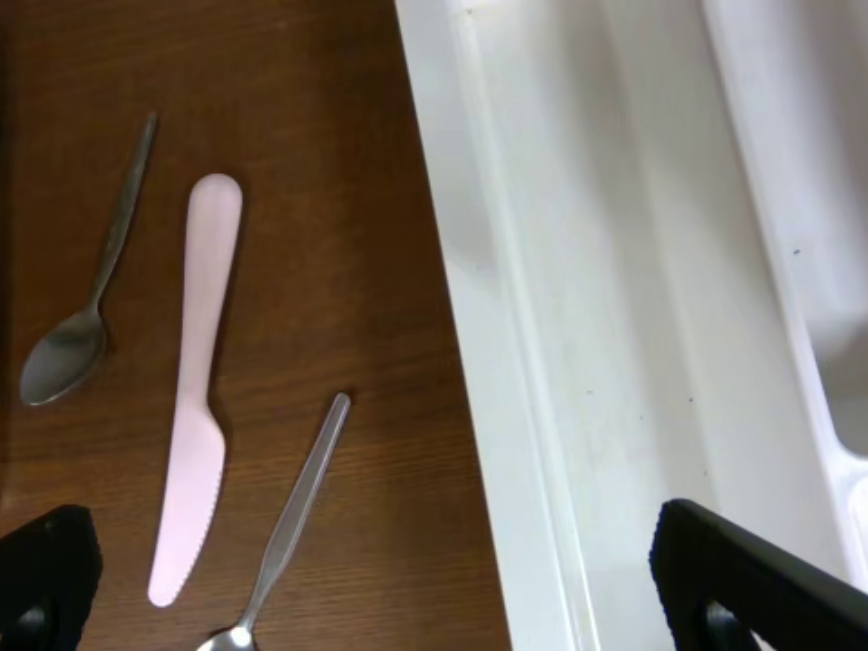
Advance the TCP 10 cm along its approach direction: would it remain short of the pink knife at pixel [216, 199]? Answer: yes
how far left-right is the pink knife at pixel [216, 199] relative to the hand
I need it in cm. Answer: Centering the tool tip on the pink knife at pixel [216, 199] calls for a sideways translation of 6.9 cm to the left.
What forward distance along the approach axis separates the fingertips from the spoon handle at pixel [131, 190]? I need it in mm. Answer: The fingertips would come level with the spoon handle at pixel [131, 190] after a forward move of 187 mm.
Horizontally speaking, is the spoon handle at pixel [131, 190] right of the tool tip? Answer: no
